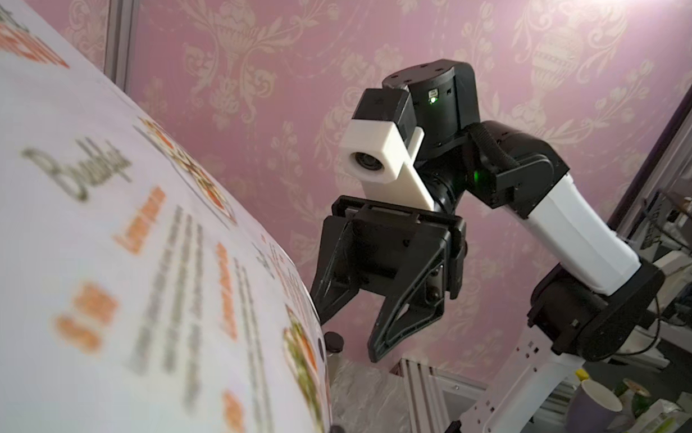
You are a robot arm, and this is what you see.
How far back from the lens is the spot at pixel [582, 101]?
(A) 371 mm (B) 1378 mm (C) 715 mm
C
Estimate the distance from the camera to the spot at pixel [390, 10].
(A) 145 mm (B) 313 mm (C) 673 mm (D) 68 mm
C
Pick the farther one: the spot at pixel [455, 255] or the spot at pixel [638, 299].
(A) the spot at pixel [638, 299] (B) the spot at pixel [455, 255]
A
